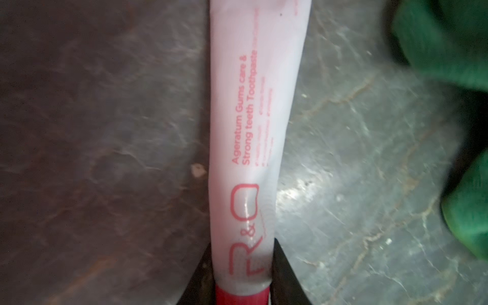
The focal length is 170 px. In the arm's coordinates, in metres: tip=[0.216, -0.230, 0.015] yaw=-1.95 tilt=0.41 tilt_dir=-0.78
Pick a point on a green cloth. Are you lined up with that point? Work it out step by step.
Green cloth: at (439, 29)
Spot straight below the gripper: (242, 248)
Gap right in the image ≈ 0.095 m
Gap up in the image ≈ 0.107 m
Image right, in the arm's axes = (cos(yaw), sin(yaw)) = (cos(-1.95), sin(-1.95)) = (-0.370, -0.929)
Image up, in the arm's axes = (-sin(yaw), cos(yaw)) = (0.929, -0.370)
Move = gap right × image right + gap up × image up = 0.095 × (-0.370, -0.929) + 0.107 × (0.929, -0.370) = (0.064, -0.128) m
Goal = tip + move = (0.216, -0.230) + (0.064, -0.128) = (0.280, -0.358) m
Length of the move = √(0.064² + (-0.128)²) = 0.143 m
Lined up (within 0.02 m)? 0.143 ≥ 0.02, so no
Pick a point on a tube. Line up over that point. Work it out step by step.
Tube: at (258, 30)
Spot straight below the gripper: (242, 248)
Gap right in the image ≈ 0.007 m
Gap up in the image ≈ 0.105 m
Image right, in the arm's axes = (cos(yaw), sin(yaw)) = (cos(-1.95), sin(-1.95)) = (-0.370, -0.929)
Image up, in the arm's axes = (-sin(yaw), cos(yaw)) = (0.929, -0.370)
Move = gap right × image right + gap up × image up = 0.007 × (-0.370, -0.929) + 0.105 × (0.929, -0.370) = (0.095, -0.045) m
Goal = tip + move = (0.216, -0.230) + (0.095, -0.045) = (0.311, -0.275) m
Length of the move = √(0.095² + (-0.045)²) = 0.105 m
Already lined up (within 0.02 m)? 0.105 ≥ 0.02, so no
